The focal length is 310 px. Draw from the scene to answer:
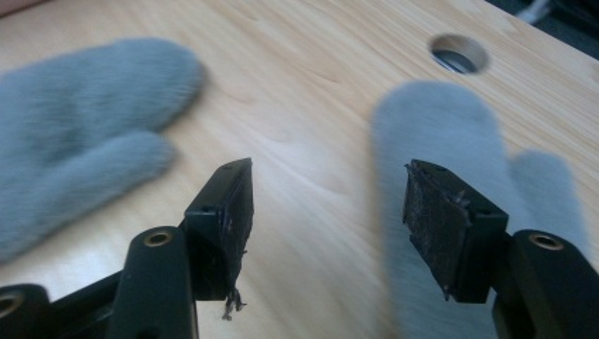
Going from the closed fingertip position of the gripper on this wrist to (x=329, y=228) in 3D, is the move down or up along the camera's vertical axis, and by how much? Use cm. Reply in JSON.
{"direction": "down", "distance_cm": 2.8}

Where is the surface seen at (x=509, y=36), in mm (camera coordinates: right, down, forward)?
(191, -121, 276)

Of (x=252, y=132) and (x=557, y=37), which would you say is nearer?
(x=252, y=132)

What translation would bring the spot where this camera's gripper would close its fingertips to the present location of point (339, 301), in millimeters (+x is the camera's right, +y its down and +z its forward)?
(12, 62, 46)

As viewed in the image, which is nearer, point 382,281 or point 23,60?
point 382,281

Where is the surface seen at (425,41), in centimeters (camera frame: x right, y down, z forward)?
(11.0, -11.1, 26.6)

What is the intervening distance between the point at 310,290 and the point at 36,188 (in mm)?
152

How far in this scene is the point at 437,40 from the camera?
0.879 feet

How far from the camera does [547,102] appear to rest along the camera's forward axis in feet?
0.775

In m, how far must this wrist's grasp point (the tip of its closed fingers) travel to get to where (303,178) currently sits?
0.081

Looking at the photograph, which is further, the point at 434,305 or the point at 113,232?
the point at 113,232

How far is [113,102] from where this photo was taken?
0.188m

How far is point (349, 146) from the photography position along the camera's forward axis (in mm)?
206

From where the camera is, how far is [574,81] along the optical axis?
250mm

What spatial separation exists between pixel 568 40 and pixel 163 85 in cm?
36.3

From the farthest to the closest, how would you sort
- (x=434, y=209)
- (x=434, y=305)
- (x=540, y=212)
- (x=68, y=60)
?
1. (x=68, y=60)
2. (x=540, y=212)
3. (x=434, y=305)
4. (x=434, y=209)

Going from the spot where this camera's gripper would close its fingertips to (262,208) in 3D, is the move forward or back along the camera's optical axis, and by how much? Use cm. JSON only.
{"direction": "forward", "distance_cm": 6.9}

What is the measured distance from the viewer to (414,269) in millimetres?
149

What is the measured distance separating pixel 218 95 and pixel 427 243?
0.182 m

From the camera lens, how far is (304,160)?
199mm

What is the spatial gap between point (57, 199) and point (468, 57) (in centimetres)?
30.8

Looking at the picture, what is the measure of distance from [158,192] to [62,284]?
6.4 centimetres

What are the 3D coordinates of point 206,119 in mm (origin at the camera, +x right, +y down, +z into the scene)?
(-63, -34, 212)

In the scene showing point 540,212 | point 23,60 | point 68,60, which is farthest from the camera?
point 23,60

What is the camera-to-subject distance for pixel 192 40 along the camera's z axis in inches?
9.89

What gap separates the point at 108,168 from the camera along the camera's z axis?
0.549 feet

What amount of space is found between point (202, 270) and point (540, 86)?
291 millimetres
